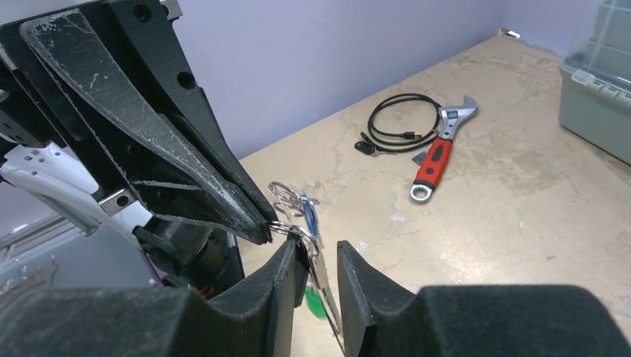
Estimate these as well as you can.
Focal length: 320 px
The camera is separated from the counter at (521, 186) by forty-six centimetres.
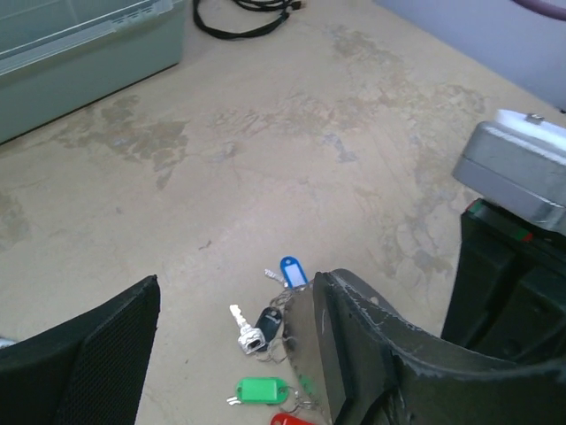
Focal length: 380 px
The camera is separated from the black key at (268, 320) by thirty-nine centimetres.
